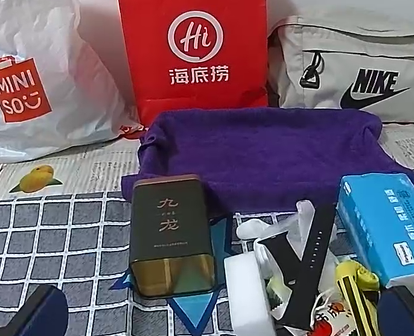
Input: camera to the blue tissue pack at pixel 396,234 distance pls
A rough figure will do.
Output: 0.32 meters
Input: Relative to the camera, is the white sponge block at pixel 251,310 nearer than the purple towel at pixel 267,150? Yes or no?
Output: Yes
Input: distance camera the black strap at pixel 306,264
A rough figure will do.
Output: 0.31 meters
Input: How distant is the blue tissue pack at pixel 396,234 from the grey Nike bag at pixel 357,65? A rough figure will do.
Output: 0.35 meters
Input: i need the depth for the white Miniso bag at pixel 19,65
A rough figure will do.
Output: 0.46 meters
